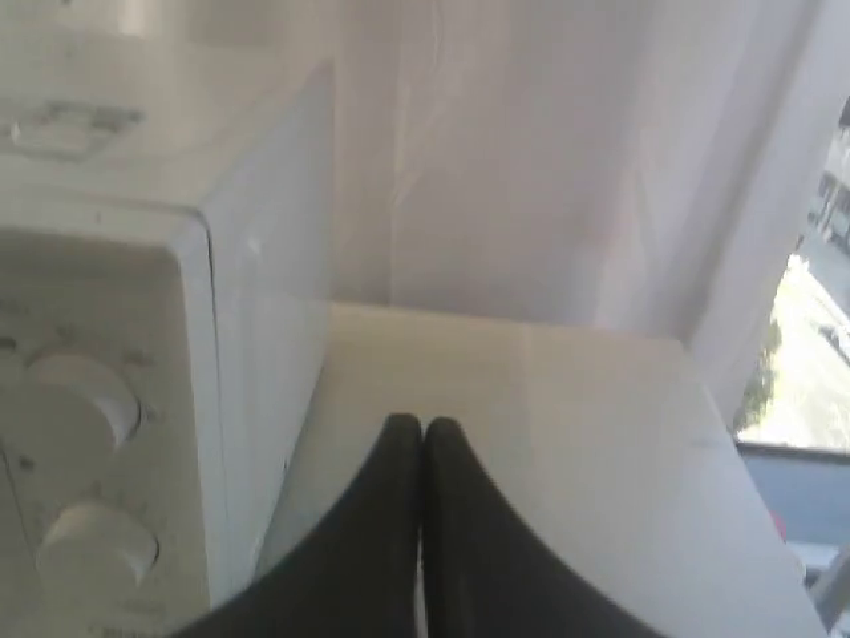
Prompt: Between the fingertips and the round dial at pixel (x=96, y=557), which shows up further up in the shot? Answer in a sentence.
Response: The fingertips are further up in the shot.

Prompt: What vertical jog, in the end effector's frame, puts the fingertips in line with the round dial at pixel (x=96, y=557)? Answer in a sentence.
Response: The up/down move of the end effector in its own frame that lines it up with the round dial at pixel (x=96, y=557) is 14.0 centimetres down.

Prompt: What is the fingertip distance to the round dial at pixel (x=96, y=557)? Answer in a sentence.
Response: Distance from the claw tips to the round dial at pixel (x=96, y=557) is estimated at 24.0 centimetres.

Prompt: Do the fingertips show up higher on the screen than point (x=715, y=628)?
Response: Yes.

